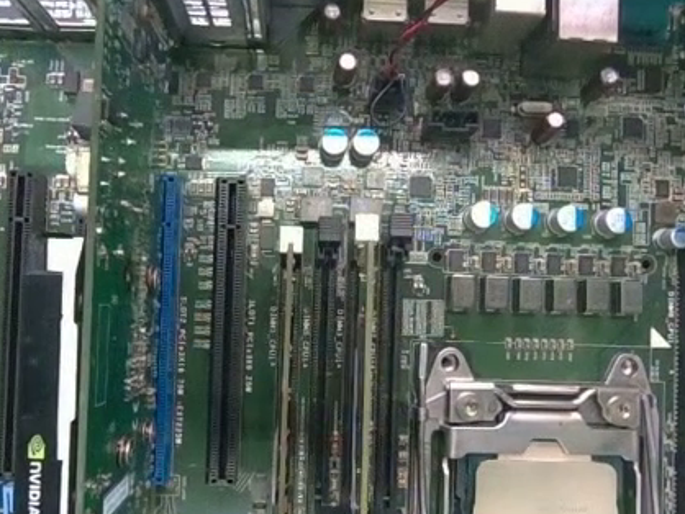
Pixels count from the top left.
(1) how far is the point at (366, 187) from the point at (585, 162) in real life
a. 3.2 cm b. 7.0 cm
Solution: b
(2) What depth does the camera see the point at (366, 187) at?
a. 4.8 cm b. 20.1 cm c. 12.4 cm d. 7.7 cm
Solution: b
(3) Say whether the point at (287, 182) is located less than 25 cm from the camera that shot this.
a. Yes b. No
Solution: a
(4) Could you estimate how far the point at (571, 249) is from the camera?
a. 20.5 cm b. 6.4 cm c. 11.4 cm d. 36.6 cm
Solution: a
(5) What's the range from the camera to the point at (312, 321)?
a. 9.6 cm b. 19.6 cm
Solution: b
